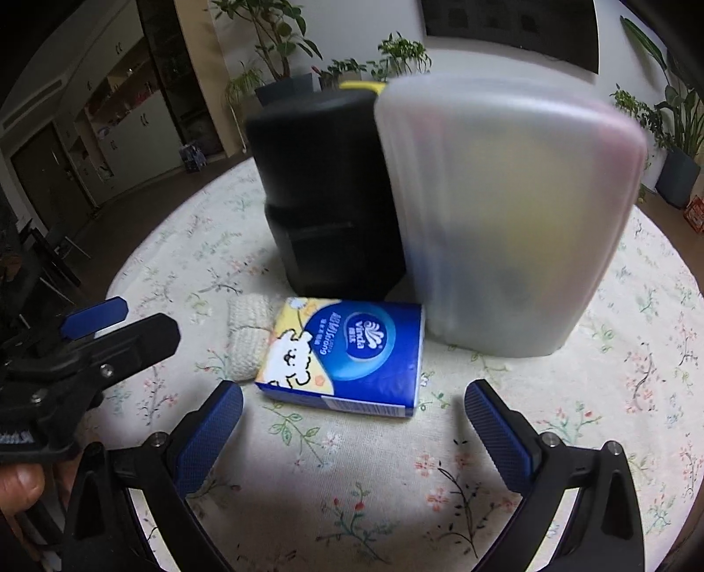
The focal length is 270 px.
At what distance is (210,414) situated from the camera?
83mm

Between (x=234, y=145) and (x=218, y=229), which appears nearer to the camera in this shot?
(x=218, y=229)

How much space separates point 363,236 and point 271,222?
0.05 meters

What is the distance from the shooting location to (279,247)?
0.15m

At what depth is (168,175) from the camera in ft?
7.24

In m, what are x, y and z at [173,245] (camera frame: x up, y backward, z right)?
(0.070, -0.256, -0.207)

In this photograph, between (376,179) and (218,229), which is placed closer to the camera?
(376,179)

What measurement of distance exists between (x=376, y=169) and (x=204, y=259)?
0.19 m

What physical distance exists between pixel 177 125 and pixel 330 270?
2.80 meters

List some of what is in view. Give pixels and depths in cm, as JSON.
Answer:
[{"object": "frosted plastic box", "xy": [506, 216], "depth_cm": 7.3}]

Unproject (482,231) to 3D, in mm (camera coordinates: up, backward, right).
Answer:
(25, -81, 43)

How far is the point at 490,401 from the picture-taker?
8.7 cm

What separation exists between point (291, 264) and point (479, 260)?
0.338 ft

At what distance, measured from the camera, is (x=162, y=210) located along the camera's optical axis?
160.1 centimetres

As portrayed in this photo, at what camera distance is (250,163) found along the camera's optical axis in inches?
14.40

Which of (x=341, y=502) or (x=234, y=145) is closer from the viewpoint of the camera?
(x=341, y=502)

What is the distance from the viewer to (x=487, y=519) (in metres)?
0.08

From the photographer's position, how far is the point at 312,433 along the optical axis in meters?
0.12
